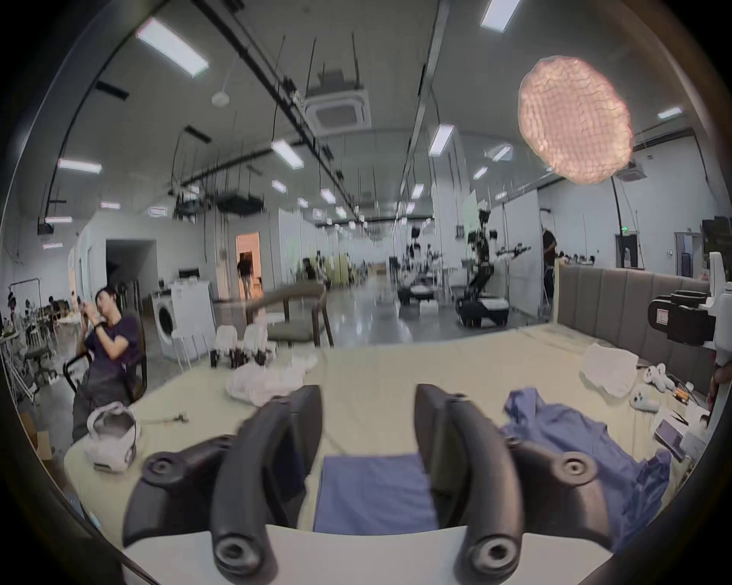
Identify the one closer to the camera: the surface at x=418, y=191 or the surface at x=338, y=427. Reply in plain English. Going with the surface at x=338, y=427.
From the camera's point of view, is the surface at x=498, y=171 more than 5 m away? Yes
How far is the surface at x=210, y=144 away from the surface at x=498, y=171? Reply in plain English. They're about 9.52 m apart.
